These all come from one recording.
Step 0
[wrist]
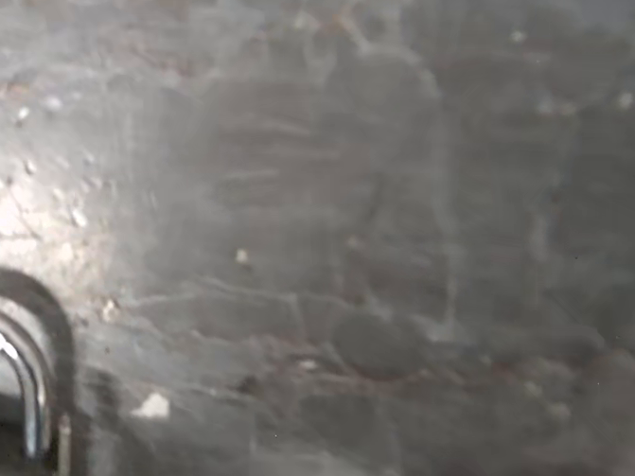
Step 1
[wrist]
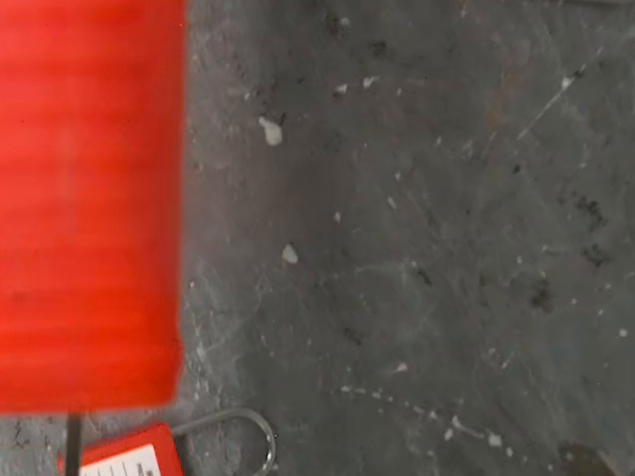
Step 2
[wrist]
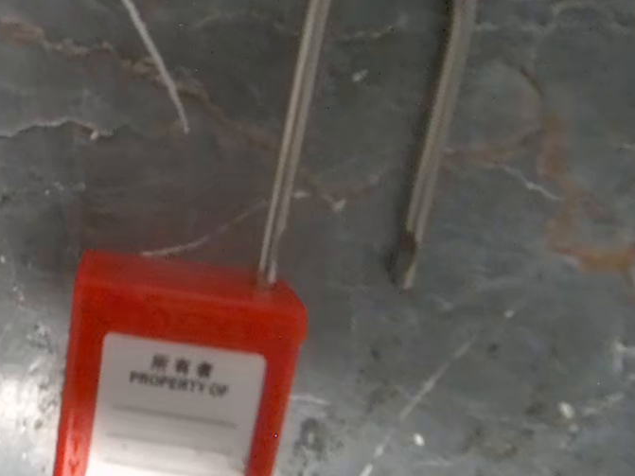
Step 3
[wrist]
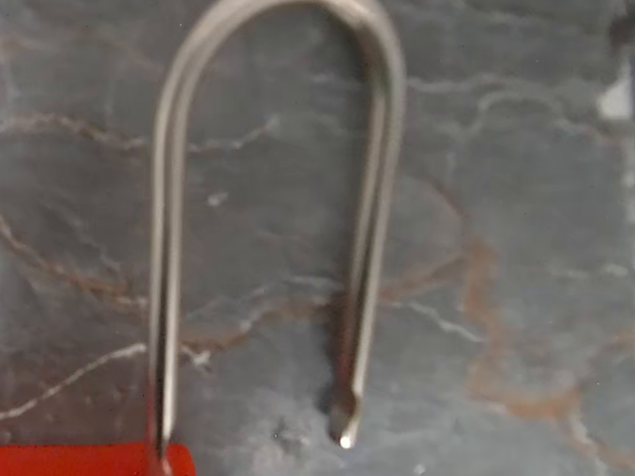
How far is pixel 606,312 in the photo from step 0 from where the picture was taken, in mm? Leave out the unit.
96
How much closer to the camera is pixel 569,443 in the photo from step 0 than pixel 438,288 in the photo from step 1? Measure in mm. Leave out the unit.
220
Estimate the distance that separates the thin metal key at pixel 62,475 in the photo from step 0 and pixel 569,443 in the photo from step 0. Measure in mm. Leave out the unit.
69
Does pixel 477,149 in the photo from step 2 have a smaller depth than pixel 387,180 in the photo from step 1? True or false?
true
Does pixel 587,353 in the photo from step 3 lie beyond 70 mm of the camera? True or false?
true
